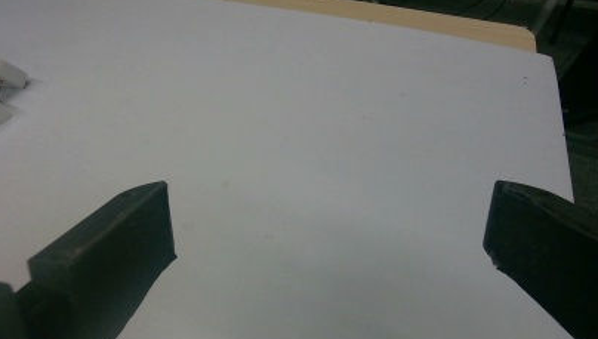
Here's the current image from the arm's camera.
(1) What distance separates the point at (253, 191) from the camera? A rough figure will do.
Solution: 0.24 m
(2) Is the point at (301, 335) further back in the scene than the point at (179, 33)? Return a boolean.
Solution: False
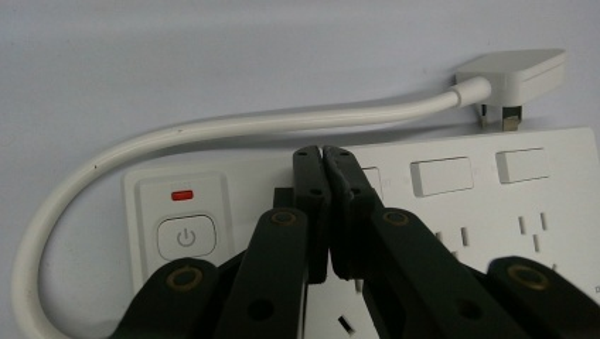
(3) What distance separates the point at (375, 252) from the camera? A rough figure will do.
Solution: 0.07 m
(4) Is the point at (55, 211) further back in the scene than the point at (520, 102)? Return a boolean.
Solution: False
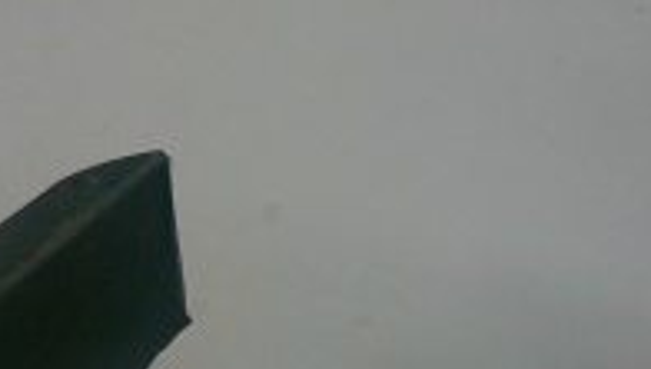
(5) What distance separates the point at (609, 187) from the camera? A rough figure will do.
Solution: 0.25 m
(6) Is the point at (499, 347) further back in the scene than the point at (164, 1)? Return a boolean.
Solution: False
